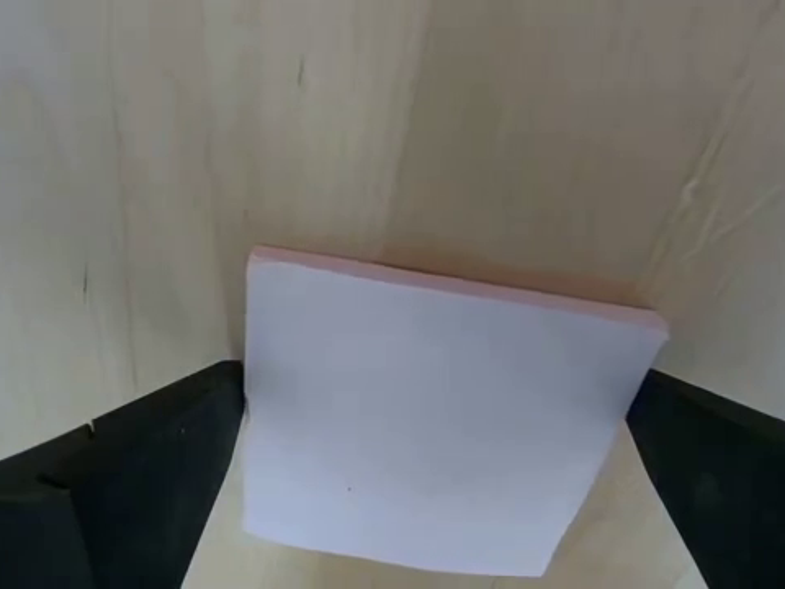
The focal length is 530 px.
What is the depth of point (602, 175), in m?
0.08
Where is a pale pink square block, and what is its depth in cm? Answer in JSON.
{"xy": [434, 418], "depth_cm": 10.5}
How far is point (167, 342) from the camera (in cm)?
10.4
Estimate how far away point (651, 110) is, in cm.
7.7
